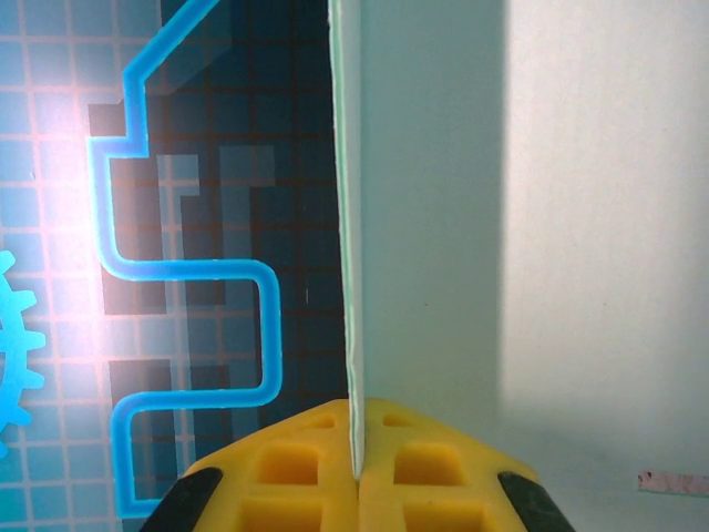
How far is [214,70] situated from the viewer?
349 mm

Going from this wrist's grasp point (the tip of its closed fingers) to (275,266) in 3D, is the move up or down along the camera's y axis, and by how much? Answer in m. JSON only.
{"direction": "up", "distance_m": 0.033}

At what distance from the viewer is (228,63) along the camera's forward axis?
13.76 inches

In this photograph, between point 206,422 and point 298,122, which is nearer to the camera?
point 298,122

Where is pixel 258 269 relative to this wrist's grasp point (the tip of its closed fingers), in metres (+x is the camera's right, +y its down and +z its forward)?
(-0.084, -0.030, 0.278)

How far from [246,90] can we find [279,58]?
38mm

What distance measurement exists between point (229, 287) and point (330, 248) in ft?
0.305

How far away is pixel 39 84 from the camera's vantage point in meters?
0.343

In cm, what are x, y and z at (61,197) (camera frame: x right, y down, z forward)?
(-24.3, -5.6, 35.5)

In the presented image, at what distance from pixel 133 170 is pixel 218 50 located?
0.121 m

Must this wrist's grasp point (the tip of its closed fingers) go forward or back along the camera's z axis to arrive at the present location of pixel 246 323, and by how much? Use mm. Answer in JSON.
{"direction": "forward", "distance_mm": 283}

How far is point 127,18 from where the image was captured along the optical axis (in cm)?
34.1

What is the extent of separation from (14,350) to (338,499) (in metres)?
0.428

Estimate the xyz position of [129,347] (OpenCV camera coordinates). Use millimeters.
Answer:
(-196, 71, 373)

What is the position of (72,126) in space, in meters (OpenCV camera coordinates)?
(-0.230, -0.113, 0.349)

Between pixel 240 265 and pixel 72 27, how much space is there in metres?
0.230

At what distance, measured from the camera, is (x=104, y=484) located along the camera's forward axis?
1.269ft

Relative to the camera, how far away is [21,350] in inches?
14.49

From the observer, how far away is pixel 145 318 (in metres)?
0.371

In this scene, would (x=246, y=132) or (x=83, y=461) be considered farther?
(x=83, y=461)

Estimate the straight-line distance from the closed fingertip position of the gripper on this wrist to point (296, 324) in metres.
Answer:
0.291

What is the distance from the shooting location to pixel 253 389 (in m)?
0.384

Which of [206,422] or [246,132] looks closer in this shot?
[246,132]

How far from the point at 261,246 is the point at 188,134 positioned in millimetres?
109

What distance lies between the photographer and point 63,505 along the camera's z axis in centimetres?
38.7
